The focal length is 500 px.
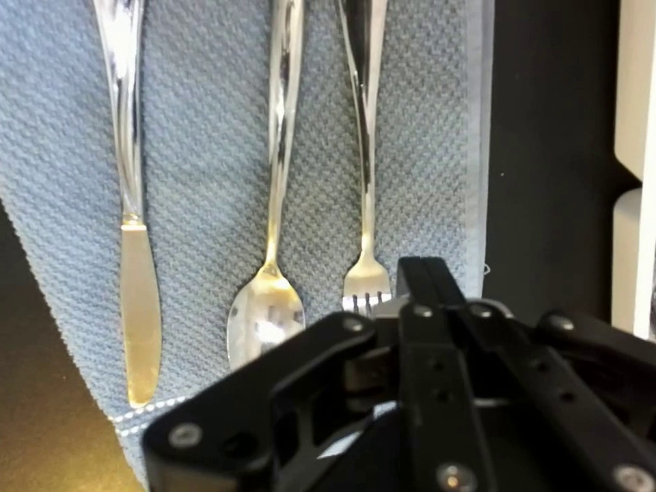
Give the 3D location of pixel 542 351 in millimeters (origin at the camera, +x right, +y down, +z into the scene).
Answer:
(44, 22, 102)

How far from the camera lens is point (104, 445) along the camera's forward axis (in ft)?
0.906

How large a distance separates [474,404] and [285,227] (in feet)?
0.518

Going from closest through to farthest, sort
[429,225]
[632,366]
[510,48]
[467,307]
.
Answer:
[632,366] → [467,307] → [510,48] → [429,225]

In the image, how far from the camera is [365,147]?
220mm

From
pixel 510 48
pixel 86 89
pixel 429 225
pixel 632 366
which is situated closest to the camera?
pixel 632 366

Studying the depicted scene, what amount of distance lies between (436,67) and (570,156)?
0.088m

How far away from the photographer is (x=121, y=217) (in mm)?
221

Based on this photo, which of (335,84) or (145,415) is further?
(145,415)

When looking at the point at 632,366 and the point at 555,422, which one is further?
the point at 632,366

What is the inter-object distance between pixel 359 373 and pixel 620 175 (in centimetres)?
20.8

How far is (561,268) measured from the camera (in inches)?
10.84

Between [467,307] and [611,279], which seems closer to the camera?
[467,307]

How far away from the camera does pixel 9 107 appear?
194 millimetres

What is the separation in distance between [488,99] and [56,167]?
0.616 feet

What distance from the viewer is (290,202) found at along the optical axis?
0.753 ft

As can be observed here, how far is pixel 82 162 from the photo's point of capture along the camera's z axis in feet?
0.684

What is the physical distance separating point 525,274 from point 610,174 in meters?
0.066

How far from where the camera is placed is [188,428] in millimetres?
88

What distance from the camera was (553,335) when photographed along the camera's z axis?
0.382ft

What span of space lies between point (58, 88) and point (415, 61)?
143mm

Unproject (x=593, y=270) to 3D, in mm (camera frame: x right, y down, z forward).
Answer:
(149, 14, 280)

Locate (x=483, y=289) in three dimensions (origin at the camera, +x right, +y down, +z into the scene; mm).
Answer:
(85, 24, 274)
